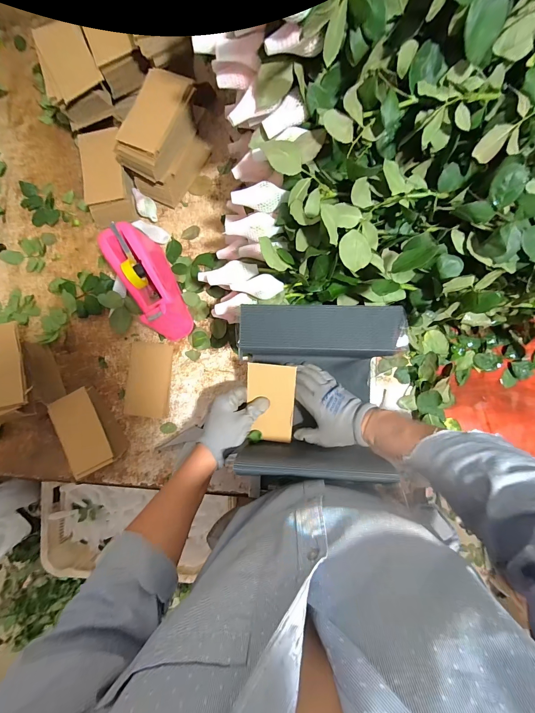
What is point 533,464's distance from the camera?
0.955ft

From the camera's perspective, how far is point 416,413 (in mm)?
535

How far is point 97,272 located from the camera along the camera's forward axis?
609mm

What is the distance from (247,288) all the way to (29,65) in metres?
0.769

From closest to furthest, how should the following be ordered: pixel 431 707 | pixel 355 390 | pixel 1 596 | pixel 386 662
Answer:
pixel 431 707
pixel 386 662
pixel 355 390
pixel 1 596

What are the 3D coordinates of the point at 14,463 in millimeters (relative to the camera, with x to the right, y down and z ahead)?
(-507, 214, 594)

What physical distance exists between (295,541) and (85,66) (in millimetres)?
791

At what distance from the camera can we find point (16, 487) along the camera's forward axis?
1231 millimetres

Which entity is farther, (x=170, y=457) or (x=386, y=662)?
(x=170, y=457)

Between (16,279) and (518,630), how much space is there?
86.5 centimetres

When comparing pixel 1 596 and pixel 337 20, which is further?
pixel 1 596

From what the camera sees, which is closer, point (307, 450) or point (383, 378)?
point (307, 450)

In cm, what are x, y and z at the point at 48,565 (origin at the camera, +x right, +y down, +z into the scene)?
(-72.6, 69.0, 98.3)

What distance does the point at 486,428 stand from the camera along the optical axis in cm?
52.8

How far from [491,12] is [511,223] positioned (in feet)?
0.679

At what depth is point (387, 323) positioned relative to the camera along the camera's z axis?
378 mm

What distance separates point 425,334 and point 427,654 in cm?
47.3

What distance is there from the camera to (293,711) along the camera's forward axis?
14.7 cm

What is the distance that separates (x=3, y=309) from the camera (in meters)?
0.607

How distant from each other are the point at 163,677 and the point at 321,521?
163 mm

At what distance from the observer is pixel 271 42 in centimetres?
31.5

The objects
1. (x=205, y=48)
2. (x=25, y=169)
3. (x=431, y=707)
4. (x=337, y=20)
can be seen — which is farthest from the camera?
(x=25, y=169)

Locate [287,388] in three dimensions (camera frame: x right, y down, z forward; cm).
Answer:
(3.4, 5.3, 49.0)
